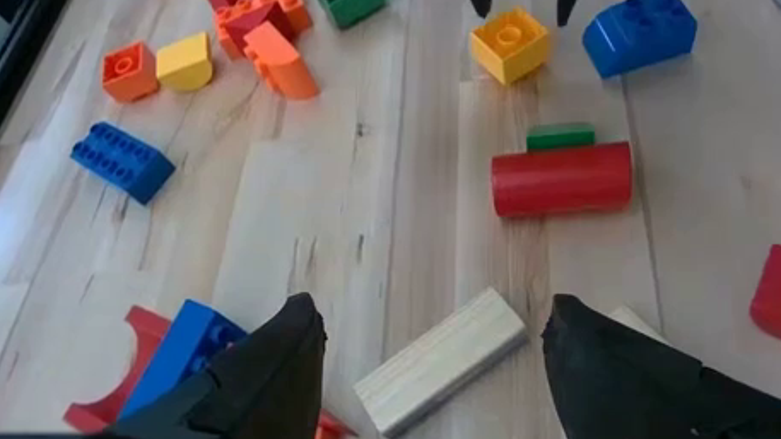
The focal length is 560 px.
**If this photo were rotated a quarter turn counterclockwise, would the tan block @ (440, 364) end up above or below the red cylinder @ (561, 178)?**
below

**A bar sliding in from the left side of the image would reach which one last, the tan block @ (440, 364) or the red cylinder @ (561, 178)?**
the red cylinder

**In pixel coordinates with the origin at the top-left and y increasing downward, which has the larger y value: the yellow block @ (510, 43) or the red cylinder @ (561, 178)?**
the red cylinder

